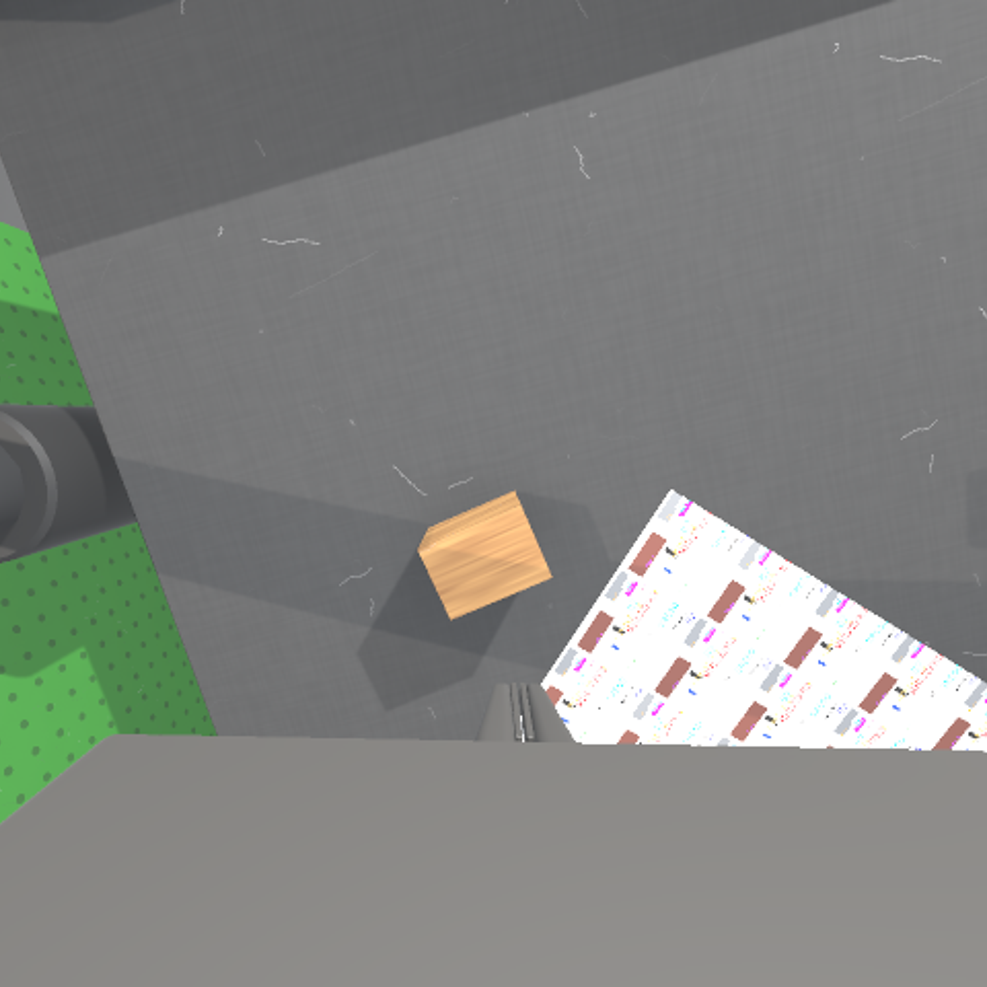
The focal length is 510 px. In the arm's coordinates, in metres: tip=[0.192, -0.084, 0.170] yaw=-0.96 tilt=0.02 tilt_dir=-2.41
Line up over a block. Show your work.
Block: at (482, 556)
Where the gripper would land: (502, 570)
Offset right in the picture ≈ -0.011 m
Offset up in the picture ≈ 0.007 m
Picture right, in the arm's axes = (cos(yaw), sin(yaw)) = (cos(-0.96), sin(-0.96)) = (0.574, -0.819)
Picture up, in the arm's axes = (-sin(yaw), cos(yaw)) = (0.819, 0.574)
Move = offset right × picture right + offset up × picture up = -0.011 × (0.574, -0.819) + 0.007 × (0.819, 0.574) = (-0.001, 0.013) m
Target = tip + move = (0.192, -0.084) + (-0.001, 0.013) = (0.191, -0.071) m
Distance to move = √((-0.001)² + 0.013²) = 0.013 m
Lined up before moving (within 0.02 m)? 0.013 < 0.02, so yes
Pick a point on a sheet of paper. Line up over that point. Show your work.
Sheet of paper: at (765, 661)
Where the gripper would land: (502, 570)
Offset right in the picture ≈ 0.164 m
Offset up in the picture ≈ -0.069 m
Picture right, in the arm's axes = (cos(yaw), sin(yaw)) = (cos(-0.96), sin(-0.96)) = (0.574, -0.819)
Picture up, in the arm's axes = (-sin(yaw), cos(yaw)) = (0.819, 0.574)
Move = offset right × picture right + offset up × picture up = 0.164 × (0.574, -0.819) + (-0.069) × (0.819, 0.574) = (0.038, -0.174) m
Target = tip + move = (0.192, -0.084) + (0.038, -0.174) = (0.230, -0.258) m
Distance to move = √(0.038² + (-0.174)²) = 0.178 m
Lined up before moving (within 0.02 m)? 0.178 ≥ 0.02, so no
